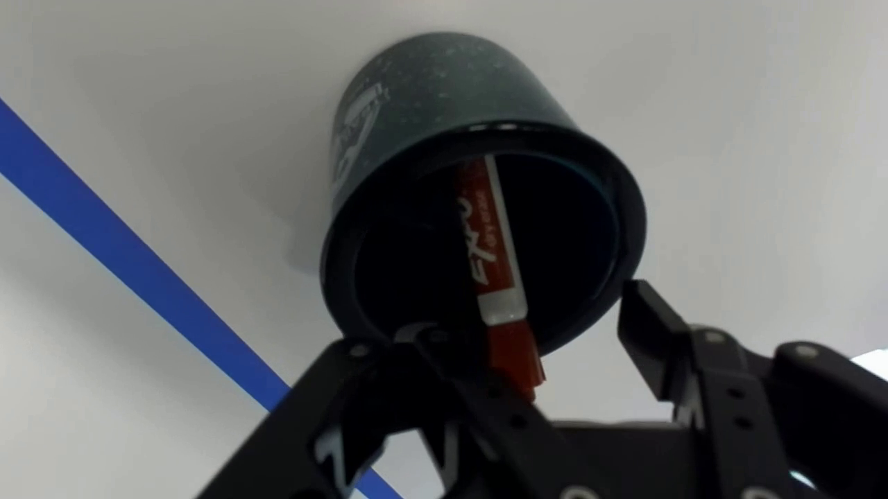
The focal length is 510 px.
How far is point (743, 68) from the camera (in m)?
0.228
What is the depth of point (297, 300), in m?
0.269
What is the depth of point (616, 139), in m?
0.241
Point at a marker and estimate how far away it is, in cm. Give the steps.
Location: (485, 229)
Edge pixels: (475, 285), (519, 275)
Span in the image = √((519 − 475)² + (285 − 275)²) = 45 px
True span ≈ 1.6 cm
Distance from the camera = focal length × true span ÷ span in the image = 510 × 1.6 ÷ 45 = 18.1 cm
